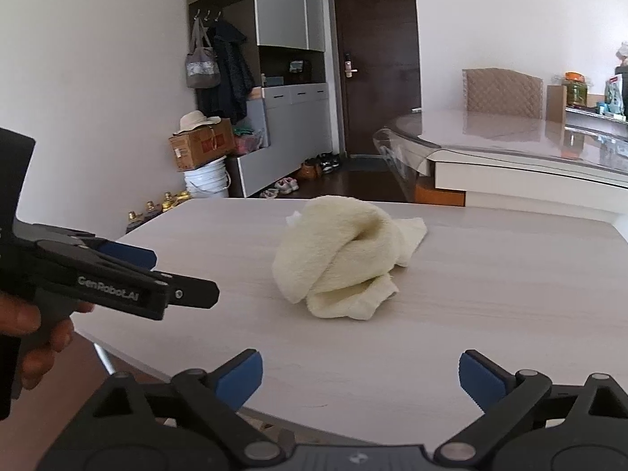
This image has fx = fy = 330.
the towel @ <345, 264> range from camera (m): 0.252
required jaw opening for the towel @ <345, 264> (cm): 9.4
